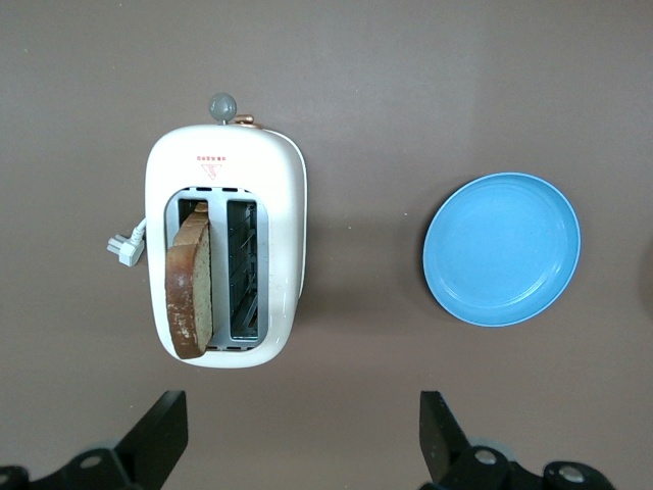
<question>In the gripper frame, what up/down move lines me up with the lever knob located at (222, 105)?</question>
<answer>Up by 16.9 centimetres.</answer>
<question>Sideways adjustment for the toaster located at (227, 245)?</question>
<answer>Left by 8.0 centimetres.</answer>
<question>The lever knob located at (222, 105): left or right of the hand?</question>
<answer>Left.</answer>
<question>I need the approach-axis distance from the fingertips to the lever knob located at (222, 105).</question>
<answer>18.7 centimetres.</answer>
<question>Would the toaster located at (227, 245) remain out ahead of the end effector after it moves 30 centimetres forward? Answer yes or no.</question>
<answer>No.</answer>
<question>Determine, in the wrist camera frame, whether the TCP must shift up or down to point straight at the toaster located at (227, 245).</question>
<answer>Up.</answer>
